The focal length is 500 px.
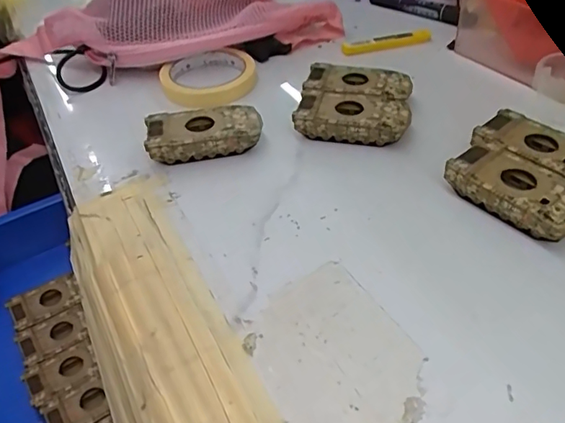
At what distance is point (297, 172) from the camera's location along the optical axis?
1.344 feet

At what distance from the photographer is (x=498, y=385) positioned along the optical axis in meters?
0.268

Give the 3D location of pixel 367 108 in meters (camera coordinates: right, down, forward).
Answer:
(0.074, -0.089, 0.427)

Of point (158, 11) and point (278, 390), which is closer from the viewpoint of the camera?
point (278, 390)

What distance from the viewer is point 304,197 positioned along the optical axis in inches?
15.15

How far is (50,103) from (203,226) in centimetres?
24.5

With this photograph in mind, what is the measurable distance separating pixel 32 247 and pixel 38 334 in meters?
0.142

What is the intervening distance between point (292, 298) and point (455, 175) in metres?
0.153

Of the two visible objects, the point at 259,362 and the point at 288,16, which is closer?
the point at 259,362

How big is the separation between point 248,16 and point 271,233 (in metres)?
0.292

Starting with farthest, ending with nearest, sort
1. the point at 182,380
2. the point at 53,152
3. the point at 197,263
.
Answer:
1. the point at 53,152
2. the point at 197,263
3. the point at 182,380

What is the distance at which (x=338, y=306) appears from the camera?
311 mm

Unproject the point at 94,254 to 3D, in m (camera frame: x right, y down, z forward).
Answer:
(-0.134, 0.031, 0.353)

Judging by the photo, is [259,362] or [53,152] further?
[53,152]

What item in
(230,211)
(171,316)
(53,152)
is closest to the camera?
(171,316)

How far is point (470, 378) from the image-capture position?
27.2cm

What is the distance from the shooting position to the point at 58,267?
0.693 meters

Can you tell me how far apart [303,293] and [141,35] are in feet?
1.251

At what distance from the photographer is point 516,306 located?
306 mm

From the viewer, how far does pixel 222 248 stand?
352mm

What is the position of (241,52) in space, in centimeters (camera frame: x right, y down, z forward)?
(-4.5, -17.1, 53.3)

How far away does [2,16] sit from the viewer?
0.708 metres

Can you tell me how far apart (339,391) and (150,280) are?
0.140 m
